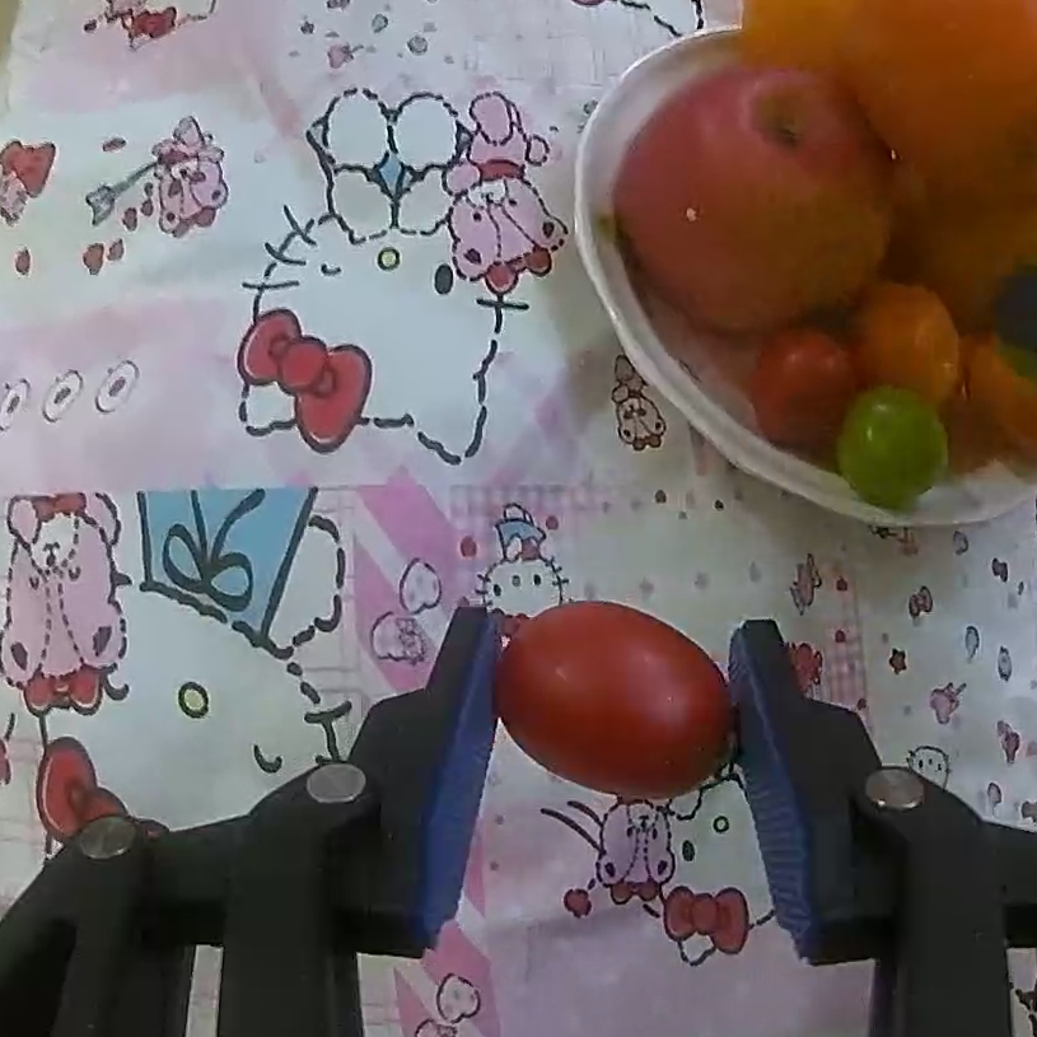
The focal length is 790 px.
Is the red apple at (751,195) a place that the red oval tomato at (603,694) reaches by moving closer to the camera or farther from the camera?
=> Farther
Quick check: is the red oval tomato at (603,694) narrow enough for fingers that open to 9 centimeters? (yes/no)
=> Yes
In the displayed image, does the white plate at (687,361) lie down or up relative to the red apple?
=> Down
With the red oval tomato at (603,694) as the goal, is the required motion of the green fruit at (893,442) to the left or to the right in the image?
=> Left
